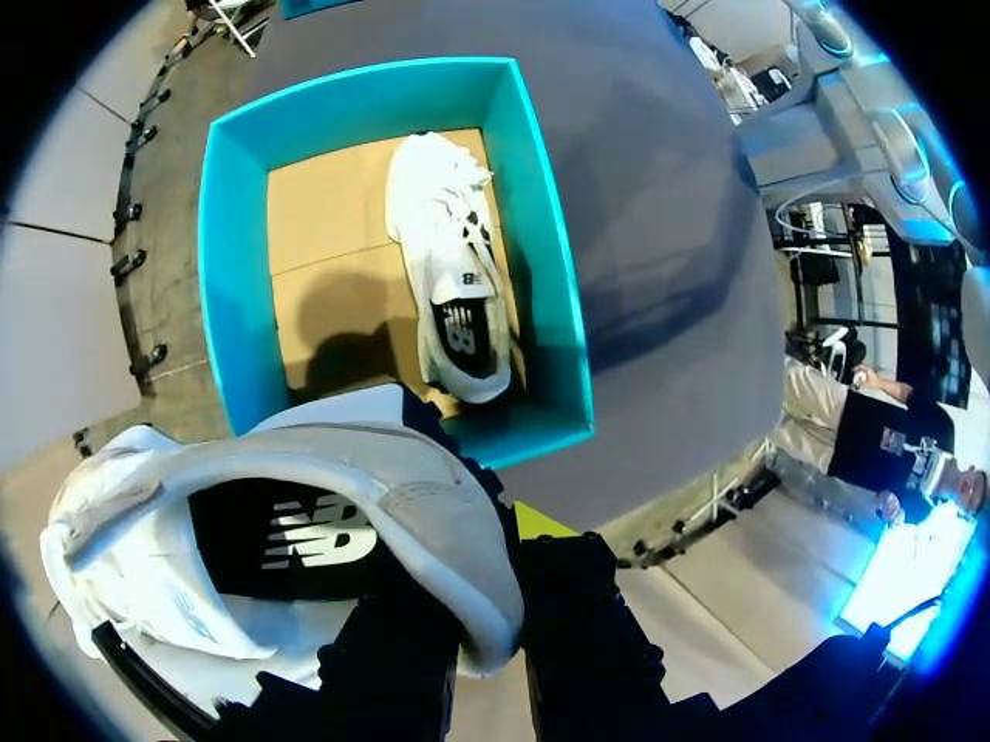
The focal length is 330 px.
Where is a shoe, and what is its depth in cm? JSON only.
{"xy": [438, 217], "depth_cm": 25.5}
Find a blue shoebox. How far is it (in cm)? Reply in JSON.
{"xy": [362, 116], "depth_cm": 24.5}
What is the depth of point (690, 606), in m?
1.080
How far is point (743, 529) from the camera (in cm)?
146.1
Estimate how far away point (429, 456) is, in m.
0.090
